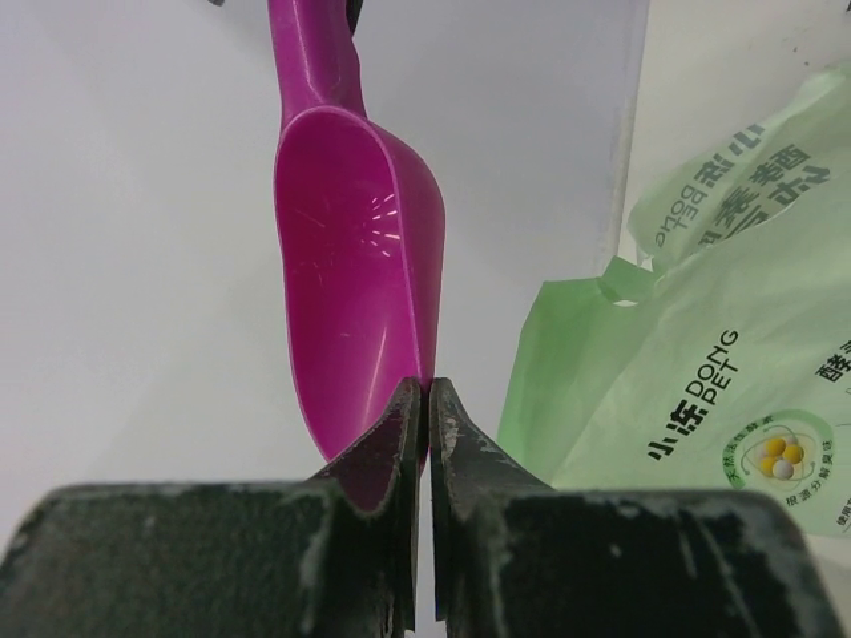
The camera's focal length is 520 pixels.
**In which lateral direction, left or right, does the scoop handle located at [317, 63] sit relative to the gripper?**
Left

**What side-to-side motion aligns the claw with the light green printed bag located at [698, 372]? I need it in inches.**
Right 4.6 inches

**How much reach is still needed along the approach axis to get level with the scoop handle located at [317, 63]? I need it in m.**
0.088 meters

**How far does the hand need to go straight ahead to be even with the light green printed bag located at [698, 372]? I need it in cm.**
4.1 centimeters

